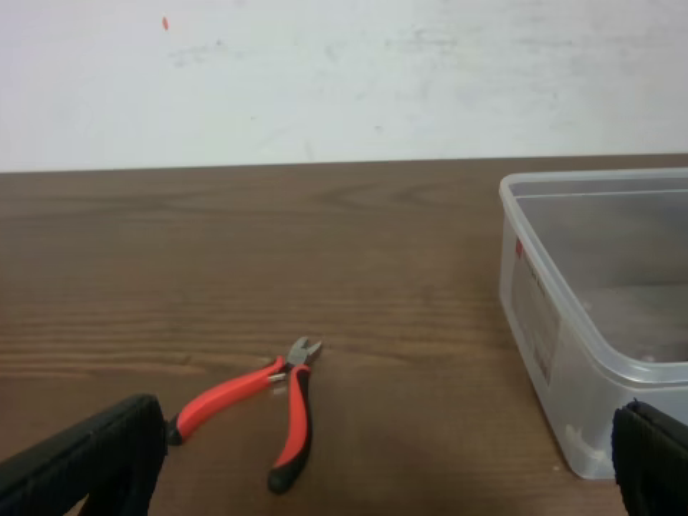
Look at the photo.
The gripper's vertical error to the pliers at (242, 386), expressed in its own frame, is 12.8 cm down.
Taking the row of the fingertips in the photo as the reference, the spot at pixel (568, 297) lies above it.
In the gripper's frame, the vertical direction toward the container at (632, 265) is down.
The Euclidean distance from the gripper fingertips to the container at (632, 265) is 34.8 cm.
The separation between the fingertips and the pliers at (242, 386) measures 22.1 cm.
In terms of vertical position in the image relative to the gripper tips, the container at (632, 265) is further up.
